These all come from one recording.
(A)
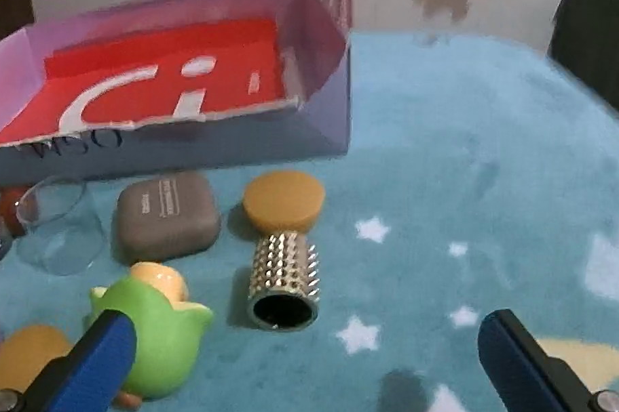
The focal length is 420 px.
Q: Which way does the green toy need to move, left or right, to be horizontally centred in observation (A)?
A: right
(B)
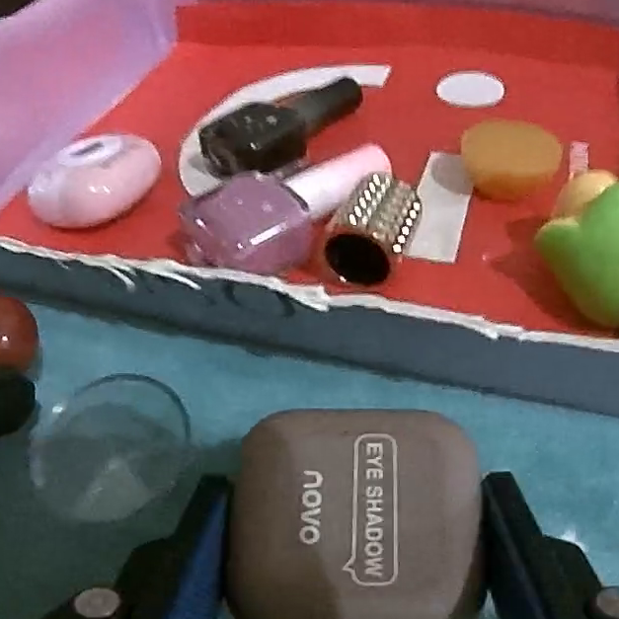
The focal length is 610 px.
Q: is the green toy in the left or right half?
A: right
